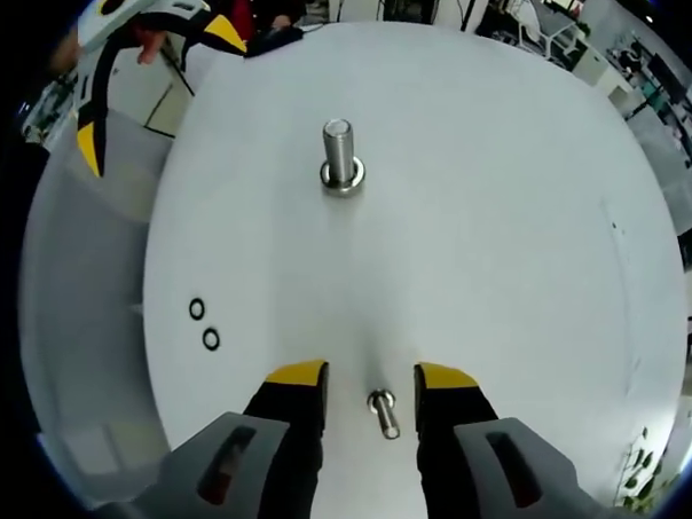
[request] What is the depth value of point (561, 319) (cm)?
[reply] I'd estimate 15.5 centimeters.
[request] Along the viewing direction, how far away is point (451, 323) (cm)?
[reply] Depth: 16.3 centimeters.
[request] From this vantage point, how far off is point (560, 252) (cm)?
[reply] I'd estimate 17.2 centimeters.
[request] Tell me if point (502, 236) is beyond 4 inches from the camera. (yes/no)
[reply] Yes.
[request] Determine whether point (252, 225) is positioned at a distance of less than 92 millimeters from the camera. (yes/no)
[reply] No.
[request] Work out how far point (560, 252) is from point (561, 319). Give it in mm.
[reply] It's about 67 millimeters.
